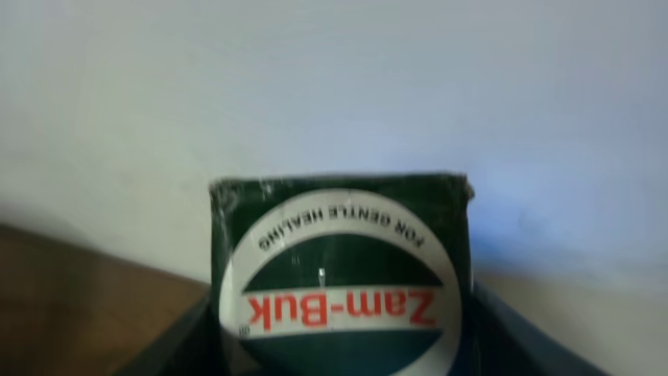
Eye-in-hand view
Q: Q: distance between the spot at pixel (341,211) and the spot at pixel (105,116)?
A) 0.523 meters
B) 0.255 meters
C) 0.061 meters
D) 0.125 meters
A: B
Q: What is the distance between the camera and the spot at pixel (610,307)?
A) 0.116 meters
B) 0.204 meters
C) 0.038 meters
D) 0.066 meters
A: B
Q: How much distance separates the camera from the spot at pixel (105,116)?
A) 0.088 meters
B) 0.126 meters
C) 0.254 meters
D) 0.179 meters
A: C
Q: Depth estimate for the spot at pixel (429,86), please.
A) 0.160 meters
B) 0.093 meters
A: A
